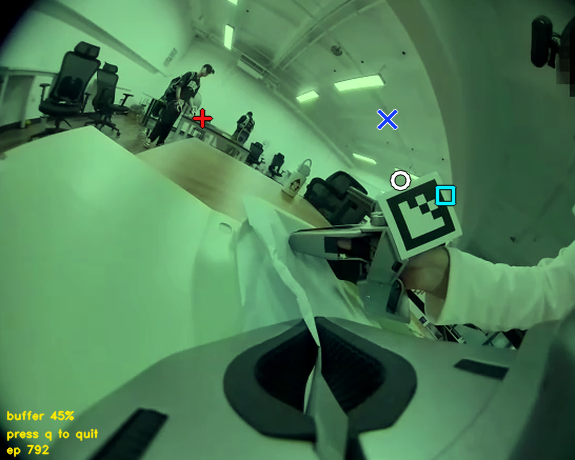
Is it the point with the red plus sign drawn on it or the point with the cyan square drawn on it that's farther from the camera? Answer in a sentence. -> The point with the red plus sign drawn on it is further away.
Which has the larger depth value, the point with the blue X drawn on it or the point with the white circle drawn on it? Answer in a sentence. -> The more distant is the point with the white circle drawn on it.
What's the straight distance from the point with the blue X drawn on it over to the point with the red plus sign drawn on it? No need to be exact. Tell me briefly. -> Around 5.5 metres, point to point.
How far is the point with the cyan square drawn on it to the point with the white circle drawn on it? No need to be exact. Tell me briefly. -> Straight line: 6.2 metres.
